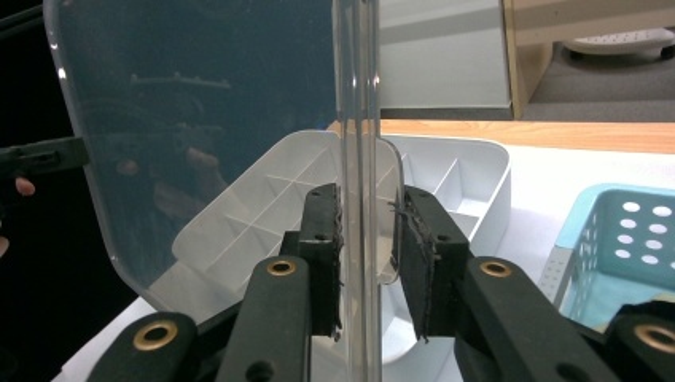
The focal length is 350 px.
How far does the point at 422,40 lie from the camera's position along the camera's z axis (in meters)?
1.48

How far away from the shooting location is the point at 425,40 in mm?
1466

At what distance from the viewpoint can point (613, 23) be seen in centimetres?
111.7

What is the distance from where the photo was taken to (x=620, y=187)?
0.23m

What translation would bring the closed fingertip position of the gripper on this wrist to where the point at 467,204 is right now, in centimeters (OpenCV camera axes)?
(13.2, 0.8, 26.1)

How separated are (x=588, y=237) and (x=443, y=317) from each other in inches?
8.27

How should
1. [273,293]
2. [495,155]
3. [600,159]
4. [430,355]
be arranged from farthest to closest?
[600,159]
[495,155]
[430,355]
[273,293]

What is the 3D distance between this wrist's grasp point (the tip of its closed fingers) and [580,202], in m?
0.20

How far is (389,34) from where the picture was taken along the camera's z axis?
1.54 meters

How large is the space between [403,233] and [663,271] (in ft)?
0.86

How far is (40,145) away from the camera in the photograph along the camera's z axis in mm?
271

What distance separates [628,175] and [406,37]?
1342 mm

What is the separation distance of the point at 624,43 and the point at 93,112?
1.90 meters

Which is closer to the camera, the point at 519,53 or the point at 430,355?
the point at 430,355

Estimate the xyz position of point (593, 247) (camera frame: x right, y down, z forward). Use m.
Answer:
(0.182, 0.040, 0.243)

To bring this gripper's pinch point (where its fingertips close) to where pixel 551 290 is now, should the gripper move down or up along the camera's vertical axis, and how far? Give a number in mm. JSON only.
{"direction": "down", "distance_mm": 50}

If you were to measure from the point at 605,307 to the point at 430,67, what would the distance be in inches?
57.07

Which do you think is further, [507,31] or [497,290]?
[507,31]

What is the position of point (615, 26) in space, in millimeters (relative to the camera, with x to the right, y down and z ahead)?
(910, -538, 1122)

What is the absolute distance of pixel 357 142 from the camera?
82mm

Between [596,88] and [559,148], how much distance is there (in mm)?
1382

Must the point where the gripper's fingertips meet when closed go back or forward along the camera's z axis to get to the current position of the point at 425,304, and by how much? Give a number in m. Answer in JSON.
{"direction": "back", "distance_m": 0.036}

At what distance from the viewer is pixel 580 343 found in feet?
0.17

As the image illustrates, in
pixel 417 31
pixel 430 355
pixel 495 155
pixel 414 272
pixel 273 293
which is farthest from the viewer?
pixel 417 31

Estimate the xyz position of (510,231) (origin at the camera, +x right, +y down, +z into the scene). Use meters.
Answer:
(0.168, 0.039, 0.333)

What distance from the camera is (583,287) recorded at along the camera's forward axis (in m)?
0.23

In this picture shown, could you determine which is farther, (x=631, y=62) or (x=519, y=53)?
(x=631, y=62)
